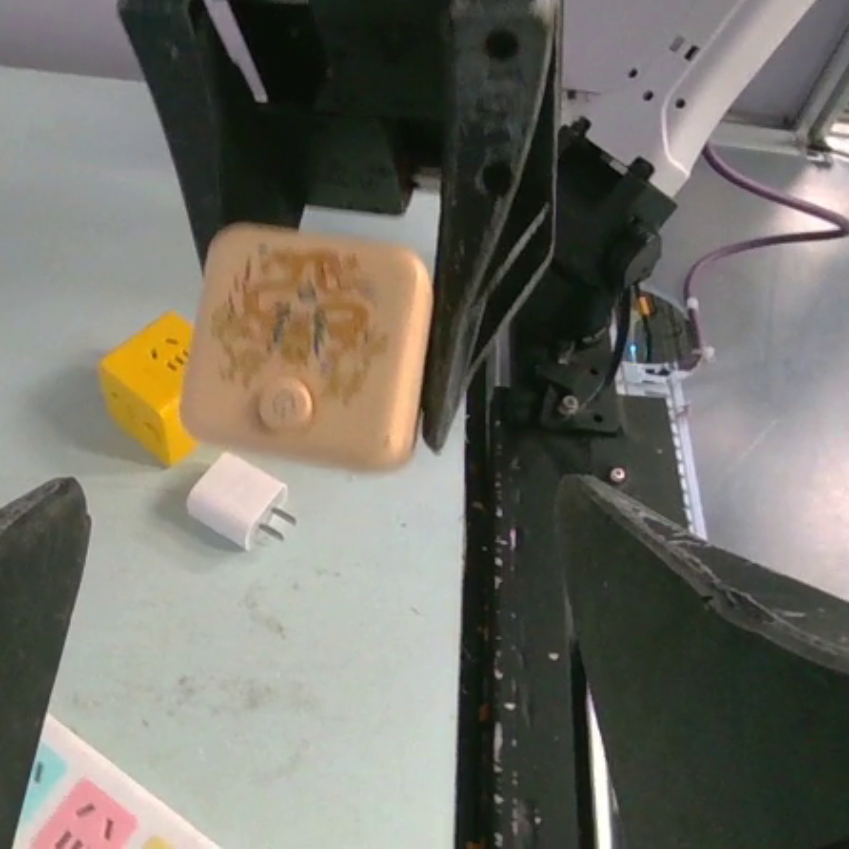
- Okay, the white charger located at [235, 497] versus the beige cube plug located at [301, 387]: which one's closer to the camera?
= beige cube plug
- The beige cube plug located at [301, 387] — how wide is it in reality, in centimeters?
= 5.7
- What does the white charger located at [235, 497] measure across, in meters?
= 0.049
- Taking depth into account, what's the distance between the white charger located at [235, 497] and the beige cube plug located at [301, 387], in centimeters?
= 28.1
